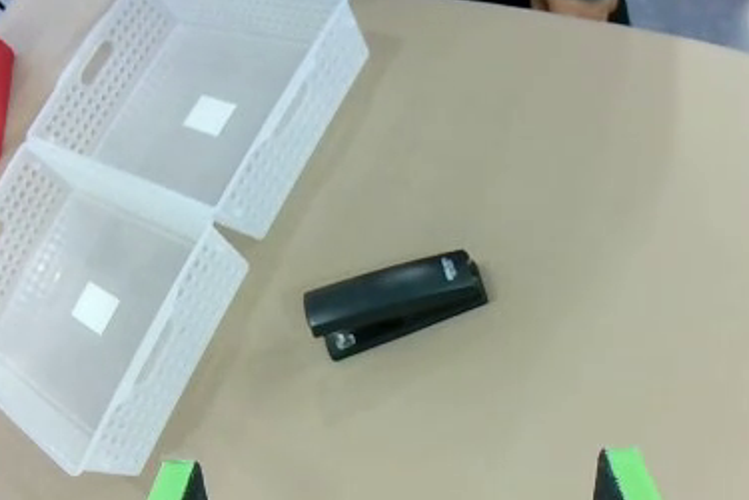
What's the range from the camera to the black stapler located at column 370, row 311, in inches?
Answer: 18.3 in
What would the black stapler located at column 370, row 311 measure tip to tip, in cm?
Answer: 11.2 cm
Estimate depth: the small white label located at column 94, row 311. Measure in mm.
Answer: 618 mm
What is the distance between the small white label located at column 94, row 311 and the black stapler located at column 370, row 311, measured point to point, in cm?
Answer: 29.8 cm
